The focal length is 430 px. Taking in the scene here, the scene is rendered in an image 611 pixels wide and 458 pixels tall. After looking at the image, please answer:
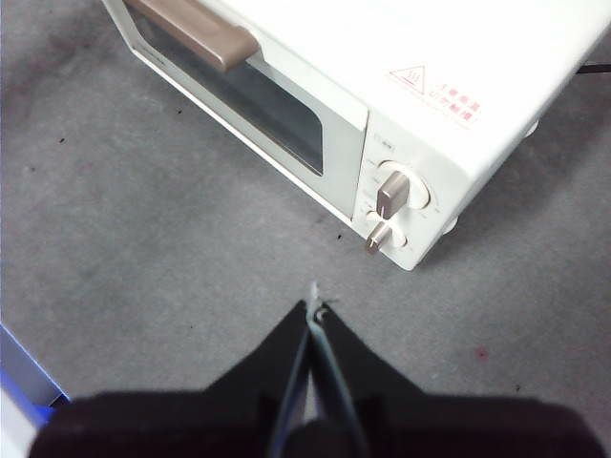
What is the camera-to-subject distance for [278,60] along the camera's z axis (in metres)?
0.25

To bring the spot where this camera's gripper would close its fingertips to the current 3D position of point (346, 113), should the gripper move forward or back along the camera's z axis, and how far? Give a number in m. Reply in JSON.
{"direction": "forward", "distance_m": 0.108}

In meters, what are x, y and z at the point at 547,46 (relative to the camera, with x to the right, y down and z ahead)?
(0.122, -0.095, 0.226)

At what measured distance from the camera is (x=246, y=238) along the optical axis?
0.41 meters

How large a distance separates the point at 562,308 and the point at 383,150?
10.05 inches

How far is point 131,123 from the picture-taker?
453 millimetres

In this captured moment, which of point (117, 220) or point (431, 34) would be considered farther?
point (117, 220)

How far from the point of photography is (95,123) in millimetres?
453

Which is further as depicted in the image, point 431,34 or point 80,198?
point 80,198

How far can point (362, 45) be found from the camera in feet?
0.75

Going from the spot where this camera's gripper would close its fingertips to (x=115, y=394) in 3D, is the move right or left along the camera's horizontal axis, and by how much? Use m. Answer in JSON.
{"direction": "left", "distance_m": 0.026}

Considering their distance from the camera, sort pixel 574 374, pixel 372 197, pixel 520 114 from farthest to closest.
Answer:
1. pixel 574 374
2. pixel 372 197
3. pixel 520 114

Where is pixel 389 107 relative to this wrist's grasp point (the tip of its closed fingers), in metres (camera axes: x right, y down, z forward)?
(0.039, -0.086, 0.082)

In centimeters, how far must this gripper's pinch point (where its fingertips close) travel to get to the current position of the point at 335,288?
25.8

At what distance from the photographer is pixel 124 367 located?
36.8 cm

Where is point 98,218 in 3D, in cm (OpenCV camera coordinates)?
(-20.6, -0.9, 41.6)

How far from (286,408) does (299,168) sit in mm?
296

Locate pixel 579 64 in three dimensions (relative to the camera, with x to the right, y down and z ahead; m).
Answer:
(0.144, -0.088, 0.233)

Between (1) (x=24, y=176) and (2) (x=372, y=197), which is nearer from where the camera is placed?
(2) (x=372, y=197)

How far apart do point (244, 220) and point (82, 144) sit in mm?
191

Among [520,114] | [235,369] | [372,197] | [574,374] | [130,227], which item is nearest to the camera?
[235,369]

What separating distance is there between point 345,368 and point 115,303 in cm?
35.2

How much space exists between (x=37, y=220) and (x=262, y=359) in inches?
16.26

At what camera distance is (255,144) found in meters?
0.41

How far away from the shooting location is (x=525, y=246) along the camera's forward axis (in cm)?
40.1

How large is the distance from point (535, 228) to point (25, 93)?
543 millimetres

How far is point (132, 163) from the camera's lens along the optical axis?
1.432 ft
